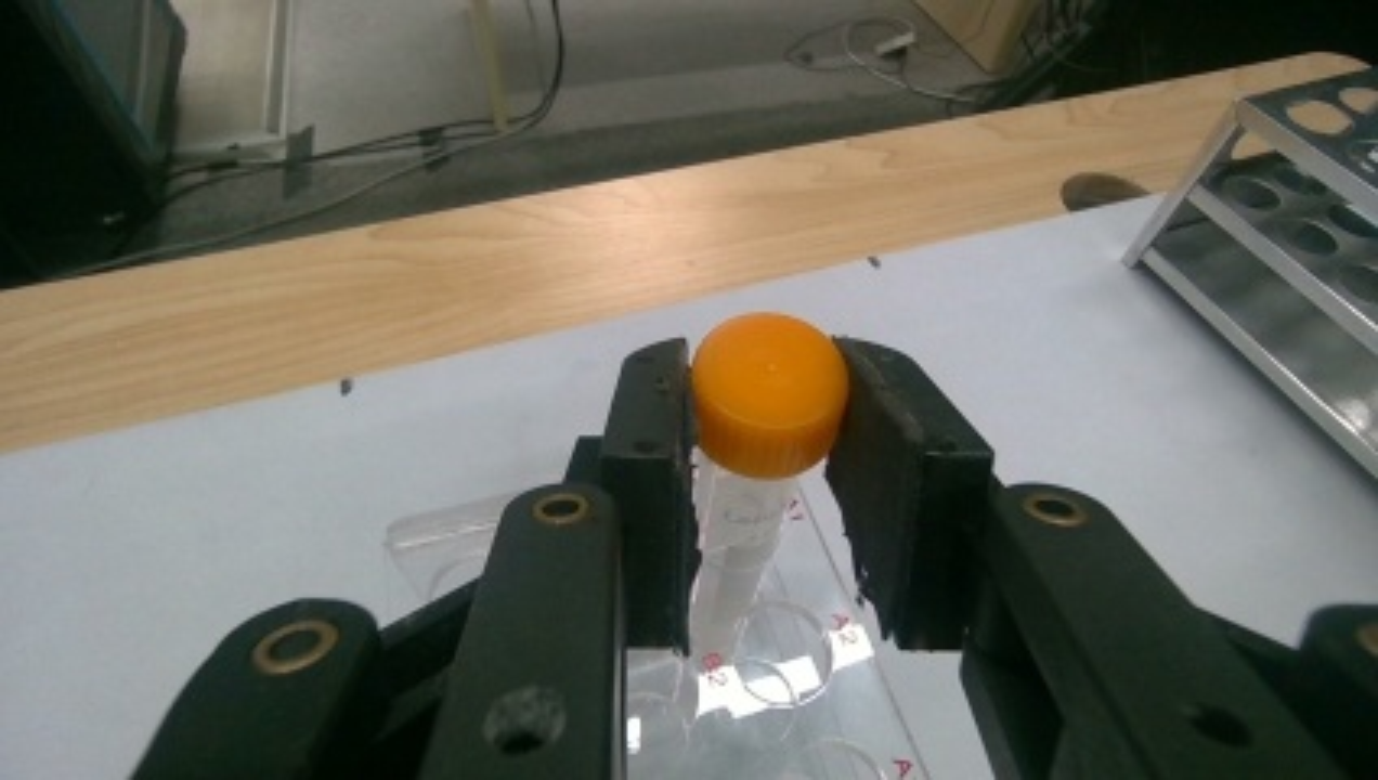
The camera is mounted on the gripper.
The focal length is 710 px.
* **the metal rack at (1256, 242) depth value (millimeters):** 236
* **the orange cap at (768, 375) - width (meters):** 0.018
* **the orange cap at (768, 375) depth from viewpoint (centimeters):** 8.0
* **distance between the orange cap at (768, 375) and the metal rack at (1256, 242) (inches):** 9.6
